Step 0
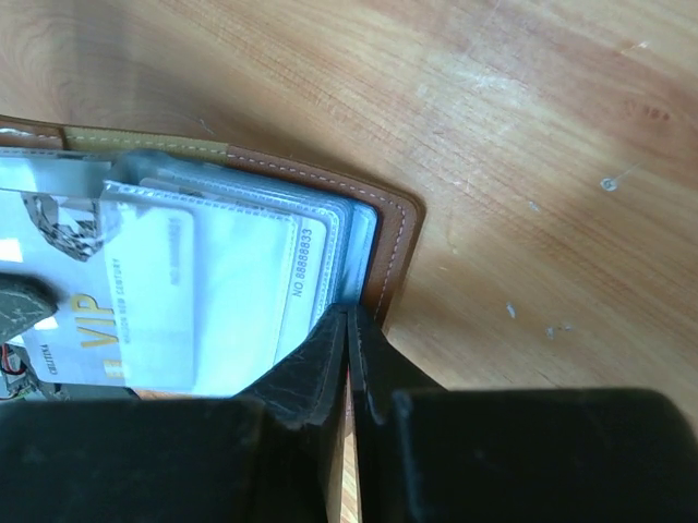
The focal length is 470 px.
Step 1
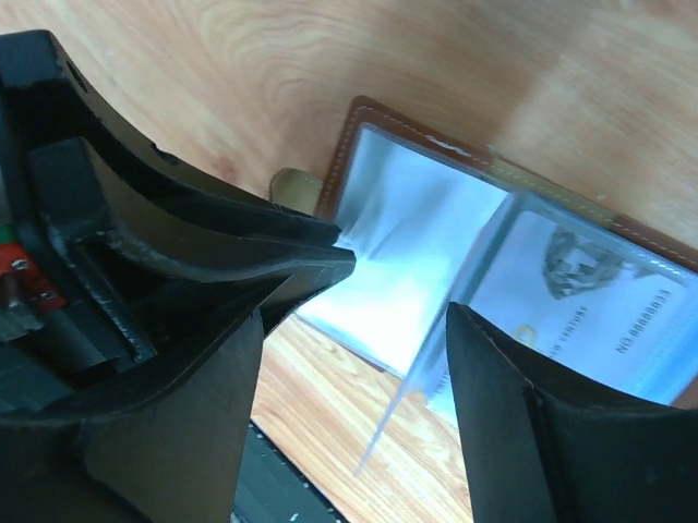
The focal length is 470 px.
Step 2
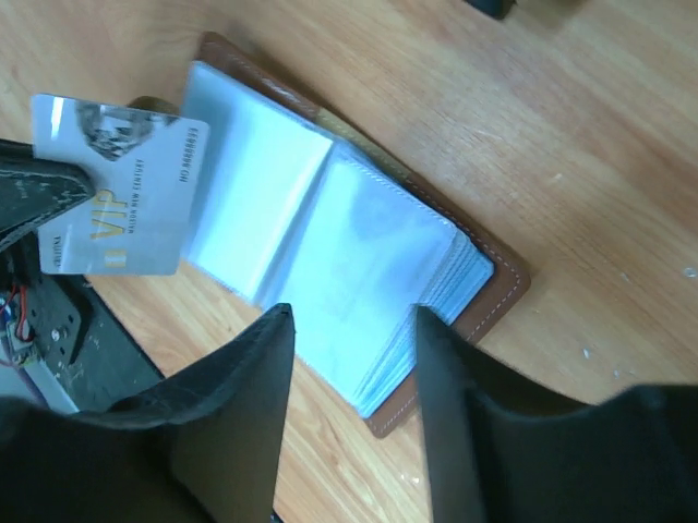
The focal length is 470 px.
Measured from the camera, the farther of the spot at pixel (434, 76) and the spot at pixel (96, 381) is the spot at pixel (96, 381).
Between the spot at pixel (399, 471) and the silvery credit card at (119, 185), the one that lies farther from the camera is the spot at pixel (399, 471).
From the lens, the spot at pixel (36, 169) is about 15.2 cm away.
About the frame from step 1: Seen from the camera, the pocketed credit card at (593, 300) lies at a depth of 15.2 cm.
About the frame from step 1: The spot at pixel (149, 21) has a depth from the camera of 22.3 cm.
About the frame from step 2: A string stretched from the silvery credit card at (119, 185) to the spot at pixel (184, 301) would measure 10.9 cm.
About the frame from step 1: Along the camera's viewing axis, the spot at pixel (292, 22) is 18.8 cm out.
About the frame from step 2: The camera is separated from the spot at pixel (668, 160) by 12.8 cm.
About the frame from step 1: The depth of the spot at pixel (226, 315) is 13.1 cm.
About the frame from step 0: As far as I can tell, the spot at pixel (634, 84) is 8.9 cm from the camera.
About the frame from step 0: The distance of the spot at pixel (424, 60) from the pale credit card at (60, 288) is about 12.0 cm.
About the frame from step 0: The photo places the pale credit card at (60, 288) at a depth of 13.8 cm.
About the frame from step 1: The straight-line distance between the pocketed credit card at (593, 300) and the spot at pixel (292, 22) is 15.5 cm.
